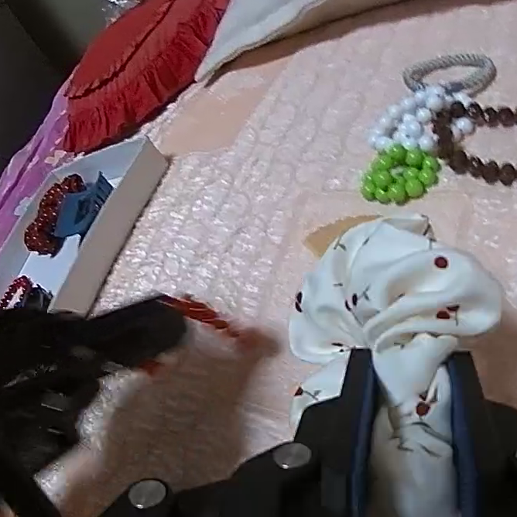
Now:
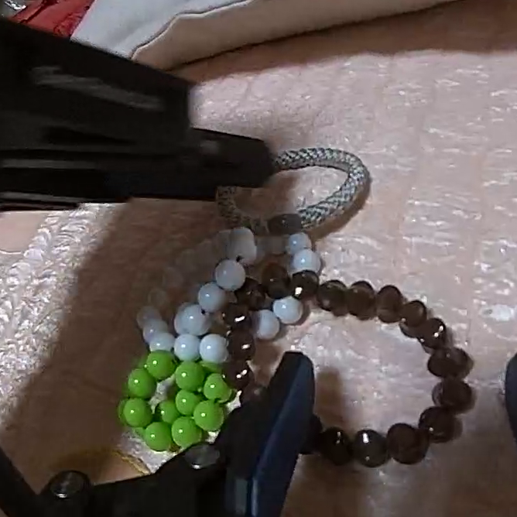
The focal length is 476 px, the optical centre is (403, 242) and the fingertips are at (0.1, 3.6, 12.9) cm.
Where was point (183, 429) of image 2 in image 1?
[413, 185]
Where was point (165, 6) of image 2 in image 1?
out of view
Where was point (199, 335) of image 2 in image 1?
[417, 137]
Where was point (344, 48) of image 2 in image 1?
[455, 2]
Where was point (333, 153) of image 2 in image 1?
[470, 57]
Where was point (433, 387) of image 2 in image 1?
out of view
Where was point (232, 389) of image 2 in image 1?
[440, 160]
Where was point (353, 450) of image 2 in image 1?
[516, 172]
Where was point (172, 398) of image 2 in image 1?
[404, 170]
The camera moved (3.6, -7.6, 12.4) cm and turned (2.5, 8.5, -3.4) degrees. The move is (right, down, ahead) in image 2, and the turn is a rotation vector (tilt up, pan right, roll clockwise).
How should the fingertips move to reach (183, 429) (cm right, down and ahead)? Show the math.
Match in image 1: (413, 185)
Lens distortion: too large to triangulate
Depth by eye ~ 12.3 cm
Right of the camera ~ -6.6 cm
Down from the camera ~ 5.6 cm
Offset = (right, down, depth) - fingertips = (-6.6, 5.6, 12.3) - (0.1, 3.6, 12.9) = (-6.7, 2.0, -0.6) cm
Between the fingers? no
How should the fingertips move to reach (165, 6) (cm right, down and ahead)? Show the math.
Match in image 1: out of view, so can't triangulate
Depth by eye ~ 23.8 cm
Right of the camera ~ -14.5 cm
Down from the camera ~ -14.4 cm
Offset = (right, down, depth) - fingertips = (-14.5, -14.4, 23.8) - (0.1, 3.6, 12.9) = (-14.6, -18.0, 10.9) cm
Between the fingers? no
